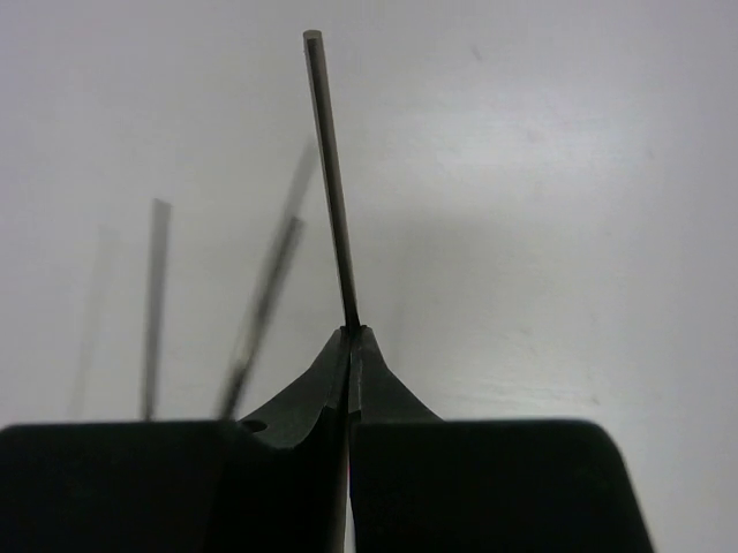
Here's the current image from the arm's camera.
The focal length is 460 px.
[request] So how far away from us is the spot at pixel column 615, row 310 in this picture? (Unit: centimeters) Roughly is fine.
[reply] Estimated at 29 cm.
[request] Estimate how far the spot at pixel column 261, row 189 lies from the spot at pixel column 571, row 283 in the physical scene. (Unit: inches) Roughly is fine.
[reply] Estimated: 8 in.
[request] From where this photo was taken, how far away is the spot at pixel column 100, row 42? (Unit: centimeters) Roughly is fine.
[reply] Looks like 31 cm.
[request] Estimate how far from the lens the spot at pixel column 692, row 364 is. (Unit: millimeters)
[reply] I'd say 288 mm.
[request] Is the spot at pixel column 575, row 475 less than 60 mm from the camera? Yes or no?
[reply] yes
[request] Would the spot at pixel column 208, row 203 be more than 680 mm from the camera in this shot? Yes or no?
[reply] no
